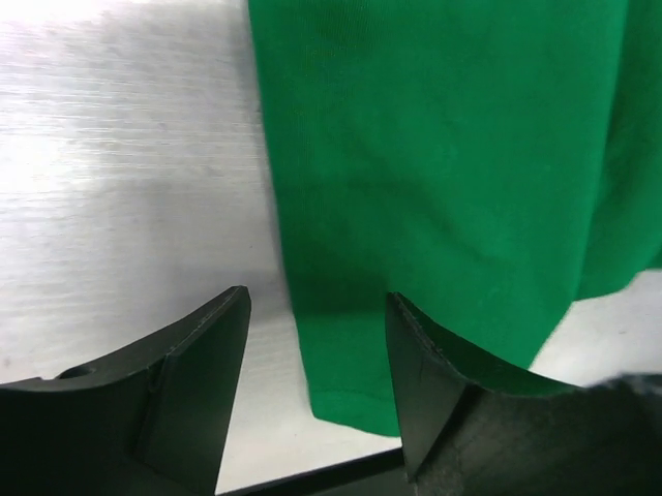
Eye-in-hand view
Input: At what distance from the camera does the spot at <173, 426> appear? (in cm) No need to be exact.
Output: about 8 cm
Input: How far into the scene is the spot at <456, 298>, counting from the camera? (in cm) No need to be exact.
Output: about 19 cm
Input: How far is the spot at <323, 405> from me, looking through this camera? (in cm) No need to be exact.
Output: about 19 cm
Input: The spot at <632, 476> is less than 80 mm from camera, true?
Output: yep
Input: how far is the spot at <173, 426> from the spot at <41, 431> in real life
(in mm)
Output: about 35 mm
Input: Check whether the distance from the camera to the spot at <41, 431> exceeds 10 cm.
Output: nope
